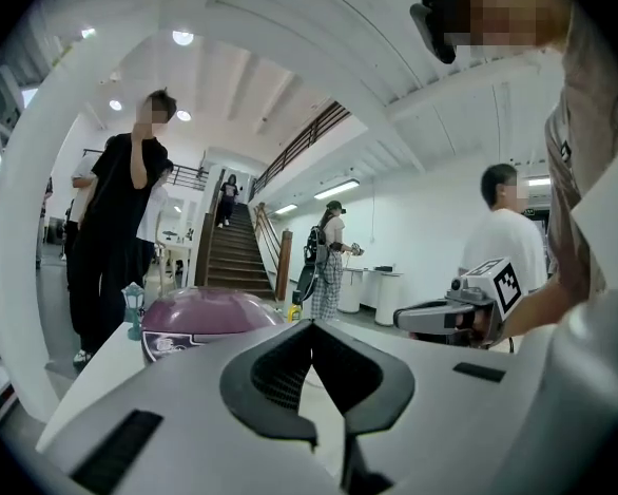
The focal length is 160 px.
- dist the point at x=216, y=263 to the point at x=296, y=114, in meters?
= 6.02
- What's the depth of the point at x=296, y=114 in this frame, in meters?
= 5.04
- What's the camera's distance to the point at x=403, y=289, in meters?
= 2.35
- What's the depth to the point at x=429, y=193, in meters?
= 2.10
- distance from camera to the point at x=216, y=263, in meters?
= 2.90
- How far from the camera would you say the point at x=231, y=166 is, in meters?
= 6.07
